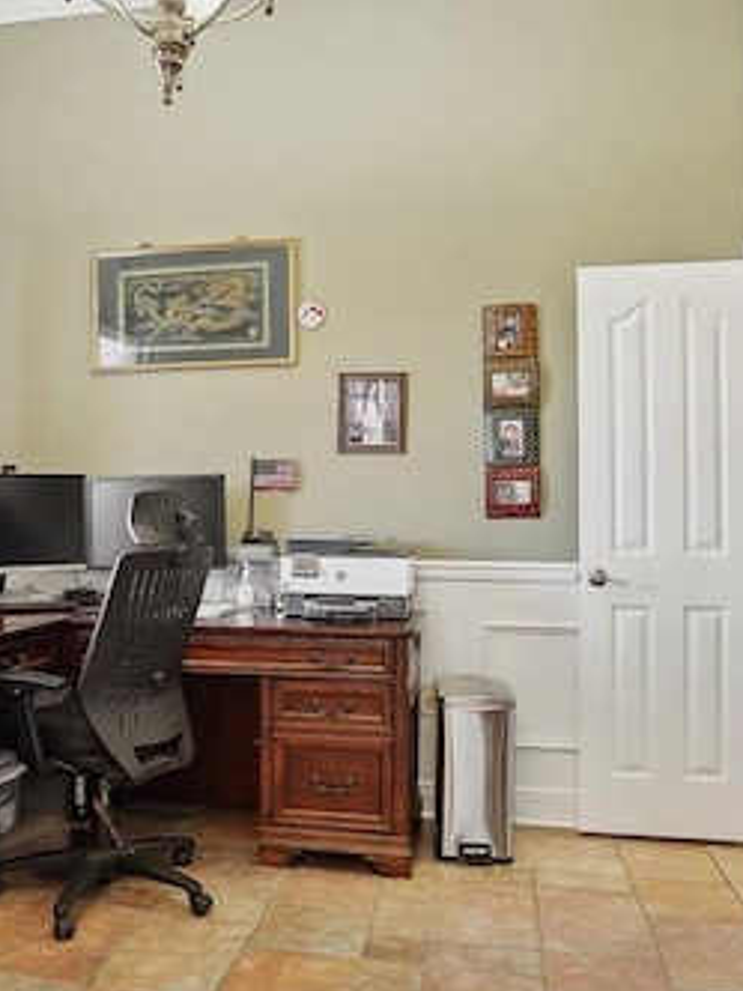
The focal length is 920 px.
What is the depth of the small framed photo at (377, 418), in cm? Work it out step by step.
Edges: (372, 371), (372, 454)
Real size ≈ 32.1 cm
Size in the image = 454 - 371 = 83 px
Distance = focal length * real size / size in the image = 920 * 32.1 / 83 = 355.8 cm
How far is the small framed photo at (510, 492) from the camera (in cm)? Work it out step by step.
Edges: (484, 492), (543, 492)
Real size ≈ 22.0 cm
Size in the image = 543 - 484 = 59 px
Distance = focal length * real size / size in the image = 920 * 22.0 / 59 = 343.1 cm
